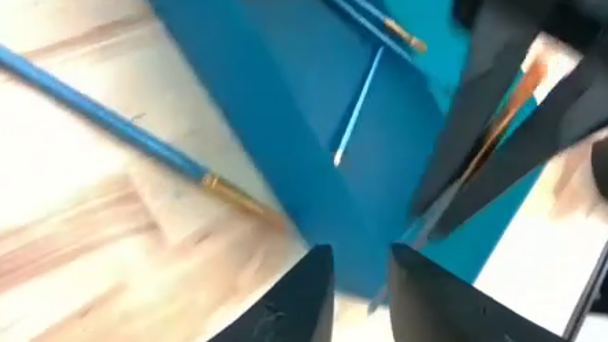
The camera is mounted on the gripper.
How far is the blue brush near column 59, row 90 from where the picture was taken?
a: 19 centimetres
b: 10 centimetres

a

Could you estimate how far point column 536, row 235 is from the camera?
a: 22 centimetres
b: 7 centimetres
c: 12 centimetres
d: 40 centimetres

d

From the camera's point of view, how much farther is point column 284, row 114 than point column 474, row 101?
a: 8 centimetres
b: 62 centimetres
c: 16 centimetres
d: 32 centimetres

a

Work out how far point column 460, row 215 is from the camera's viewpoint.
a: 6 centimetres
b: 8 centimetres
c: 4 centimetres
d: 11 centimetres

d

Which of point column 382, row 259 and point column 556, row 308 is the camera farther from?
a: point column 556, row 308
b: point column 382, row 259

a

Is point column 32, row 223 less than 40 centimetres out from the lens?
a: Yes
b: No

a

